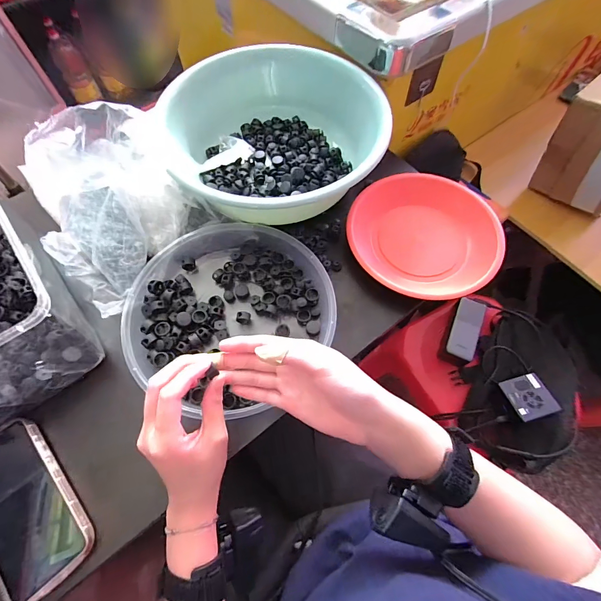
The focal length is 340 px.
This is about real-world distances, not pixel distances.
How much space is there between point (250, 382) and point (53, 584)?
24.4cm

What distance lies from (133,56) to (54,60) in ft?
1.072

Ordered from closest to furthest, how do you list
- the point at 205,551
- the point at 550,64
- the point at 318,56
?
the point at 205,551 < the point at 318,56 < the point at 550,64

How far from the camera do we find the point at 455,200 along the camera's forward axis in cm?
46.6

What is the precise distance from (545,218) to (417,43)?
1.768 ft

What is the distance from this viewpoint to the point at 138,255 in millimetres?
426

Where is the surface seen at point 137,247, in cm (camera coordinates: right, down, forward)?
(-20.2, -6.6, 42.4)

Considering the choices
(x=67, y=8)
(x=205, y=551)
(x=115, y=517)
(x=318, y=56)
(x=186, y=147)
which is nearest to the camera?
(x=205, y=551)

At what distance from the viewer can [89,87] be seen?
1.554 m

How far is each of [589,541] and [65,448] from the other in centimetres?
50.4

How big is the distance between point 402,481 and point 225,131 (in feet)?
1.765

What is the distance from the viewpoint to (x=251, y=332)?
0.426 m

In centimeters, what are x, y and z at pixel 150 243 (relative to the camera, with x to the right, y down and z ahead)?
(-20.3, -7.7, 46.4)

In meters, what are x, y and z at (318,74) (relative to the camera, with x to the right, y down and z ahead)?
(0.025, -0.307, 0.466)

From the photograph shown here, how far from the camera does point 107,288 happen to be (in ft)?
1.322

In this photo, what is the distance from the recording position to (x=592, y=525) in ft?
3.547

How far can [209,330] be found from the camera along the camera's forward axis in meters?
0.401

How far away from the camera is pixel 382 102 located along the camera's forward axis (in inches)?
17.24

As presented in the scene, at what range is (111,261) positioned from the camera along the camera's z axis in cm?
41.5

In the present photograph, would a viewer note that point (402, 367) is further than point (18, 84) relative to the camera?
No

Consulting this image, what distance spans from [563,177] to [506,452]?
570 millimetres

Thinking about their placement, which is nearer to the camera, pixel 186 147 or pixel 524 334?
pixel 186 147
